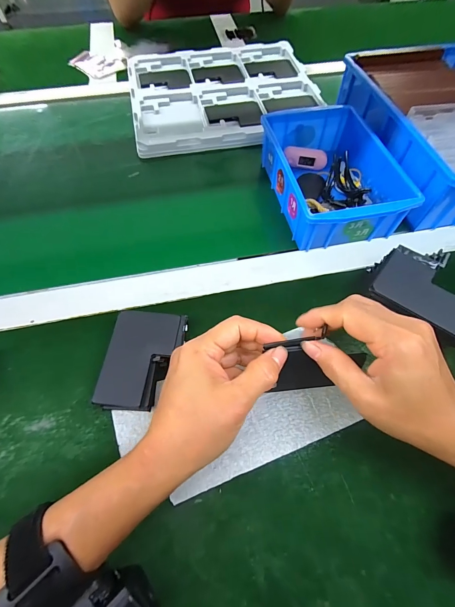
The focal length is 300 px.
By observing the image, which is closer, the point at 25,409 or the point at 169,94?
the point at 25,409

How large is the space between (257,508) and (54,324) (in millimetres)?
260

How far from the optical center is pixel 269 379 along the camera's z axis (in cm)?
20.9

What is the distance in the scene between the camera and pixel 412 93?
45.5cm

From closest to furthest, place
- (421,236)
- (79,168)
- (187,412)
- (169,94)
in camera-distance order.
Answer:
(187,412) → (421,236) → (79,168) → (169,94)

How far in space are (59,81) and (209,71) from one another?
0.276 meters

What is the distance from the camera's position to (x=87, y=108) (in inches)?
19.73

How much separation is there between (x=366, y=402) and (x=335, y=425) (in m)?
0.081

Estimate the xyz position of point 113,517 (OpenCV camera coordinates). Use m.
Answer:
(-0.066, 0.124, 0.172)

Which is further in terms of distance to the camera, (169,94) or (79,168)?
(169,94)

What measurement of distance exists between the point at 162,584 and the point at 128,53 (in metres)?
0.815

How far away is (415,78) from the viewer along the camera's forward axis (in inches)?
17.81

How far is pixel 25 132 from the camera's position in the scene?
0.472 m

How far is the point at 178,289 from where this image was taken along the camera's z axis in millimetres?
334

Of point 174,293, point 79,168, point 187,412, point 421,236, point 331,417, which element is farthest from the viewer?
point 79,168

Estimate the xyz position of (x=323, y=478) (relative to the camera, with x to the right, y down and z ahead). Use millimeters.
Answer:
(78, 142, 242)

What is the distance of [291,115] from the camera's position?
39.8cm

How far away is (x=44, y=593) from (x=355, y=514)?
208 mm

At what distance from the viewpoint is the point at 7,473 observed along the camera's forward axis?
24.4 cm

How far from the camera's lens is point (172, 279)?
0.341 metres

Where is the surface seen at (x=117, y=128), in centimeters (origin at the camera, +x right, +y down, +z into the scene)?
(-17.4, -27.9, 47.4)

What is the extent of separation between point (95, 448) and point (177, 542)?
0.098 meters
